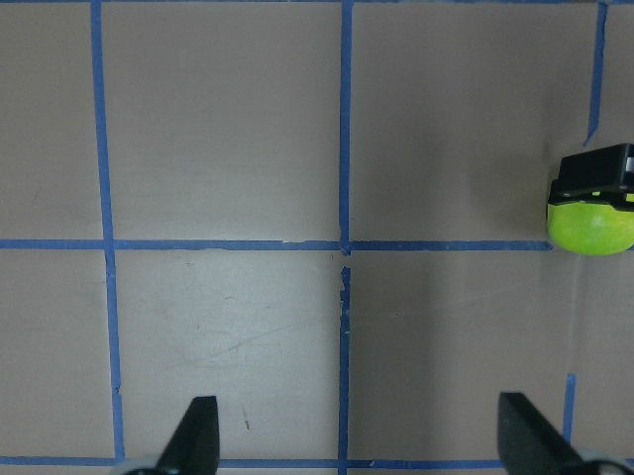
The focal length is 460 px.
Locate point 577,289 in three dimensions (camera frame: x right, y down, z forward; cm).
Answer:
(26.4, 5.1, 47.0)

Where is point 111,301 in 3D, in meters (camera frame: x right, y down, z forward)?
(-0.215, 0.064, 0.475)

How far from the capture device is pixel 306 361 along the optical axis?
0.483 meters

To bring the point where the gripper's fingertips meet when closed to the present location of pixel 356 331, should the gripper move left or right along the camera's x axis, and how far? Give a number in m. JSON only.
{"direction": "right", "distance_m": 0.026}

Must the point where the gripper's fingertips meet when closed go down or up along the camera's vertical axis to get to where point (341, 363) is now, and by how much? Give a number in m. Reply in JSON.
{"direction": "down", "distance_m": 0.073}

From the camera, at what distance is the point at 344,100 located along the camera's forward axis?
1.469 ft

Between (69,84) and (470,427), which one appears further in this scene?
(470,427)

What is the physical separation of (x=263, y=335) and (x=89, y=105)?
0.942ft

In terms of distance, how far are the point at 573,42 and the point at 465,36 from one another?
0.104 meters

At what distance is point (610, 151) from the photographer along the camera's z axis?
35.5 centimetres

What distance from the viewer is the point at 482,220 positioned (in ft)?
1.515

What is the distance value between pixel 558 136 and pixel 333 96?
8.82 inches

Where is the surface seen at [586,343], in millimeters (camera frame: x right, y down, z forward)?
(279, 109, 478)

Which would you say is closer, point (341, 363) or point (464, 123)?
point (464, 123)

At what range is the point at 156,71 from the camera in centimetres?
44.5

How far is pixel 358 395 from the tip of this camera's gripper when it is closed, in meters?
0.346

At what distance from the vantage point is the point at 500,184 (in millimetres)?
457

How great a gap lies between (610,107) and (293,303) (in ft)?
1.207

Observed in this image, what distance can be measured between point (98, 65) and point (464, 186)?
37.6cm

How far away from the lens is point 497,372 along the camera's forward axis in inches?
19.00

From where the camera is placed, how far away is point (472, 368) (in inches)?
19.01

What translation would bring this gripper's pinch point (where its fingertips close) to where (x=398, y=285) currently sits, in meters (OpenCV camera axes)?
(0.069, -0.010, 0.311)

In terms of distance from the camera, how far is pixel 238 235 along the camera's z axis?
18.33 inches

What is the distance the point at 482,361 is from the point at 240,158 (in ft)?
1.071

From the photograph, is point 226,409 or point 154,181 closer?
point 154,181
